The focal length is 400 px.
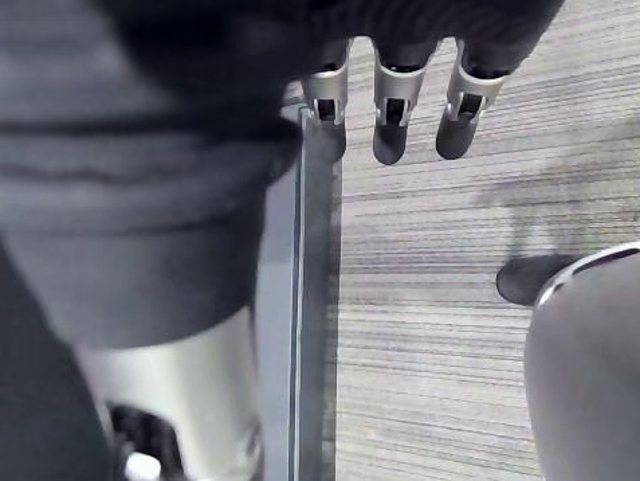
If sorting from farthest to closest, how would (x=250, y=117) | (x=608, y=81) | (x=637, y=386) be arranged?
(x=608, y=81) > (x=637, y=386) > (x=250, y=117)

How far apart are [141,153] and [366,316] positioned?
60.4 centimetres

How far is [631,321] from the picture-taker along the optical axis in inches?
6.51

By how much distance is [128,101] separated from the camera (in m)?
0.078

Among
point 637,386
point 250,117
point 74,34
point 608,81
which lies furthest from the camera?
point 608,81

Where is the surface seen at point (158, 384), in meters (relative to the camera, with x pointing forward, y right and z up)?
(0.117, -0.045, -0.040)

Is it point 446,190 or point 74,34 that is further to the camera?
point 446,190

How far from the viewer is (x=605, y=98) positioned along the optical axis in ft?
1.722

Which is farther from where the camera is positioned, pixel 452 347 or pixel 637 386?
pixel 452 347

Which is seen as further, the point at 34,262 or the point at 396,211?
the point at 396,211

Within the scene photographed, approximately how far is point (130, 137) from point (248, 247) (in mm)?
43

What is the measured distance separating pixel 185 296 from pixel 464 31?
0.303 feet

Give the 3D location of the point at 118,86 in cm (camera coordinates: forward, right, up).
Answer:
(7.6, -3.7, 2.8)

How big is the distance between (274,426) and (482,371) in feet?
0.984

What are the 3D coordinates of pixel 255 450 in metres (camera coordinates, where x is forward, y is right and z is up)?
(0.147, -0.022, -0.074)

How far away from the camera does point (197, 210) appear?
97mm

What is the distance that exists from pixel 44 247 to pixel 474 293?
1.889ft

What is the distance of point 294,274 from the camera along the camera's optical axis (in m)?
0.564

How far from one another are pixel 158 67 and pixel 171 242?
0.134 feet

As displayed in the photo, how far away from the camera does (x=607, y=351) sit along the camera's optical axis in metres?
0.169

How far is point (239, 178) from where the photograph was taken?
0.098m

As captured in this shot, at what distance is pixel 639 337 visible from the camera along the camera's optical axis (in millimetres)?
158

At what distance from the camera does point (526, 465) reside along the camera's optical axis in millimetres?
541
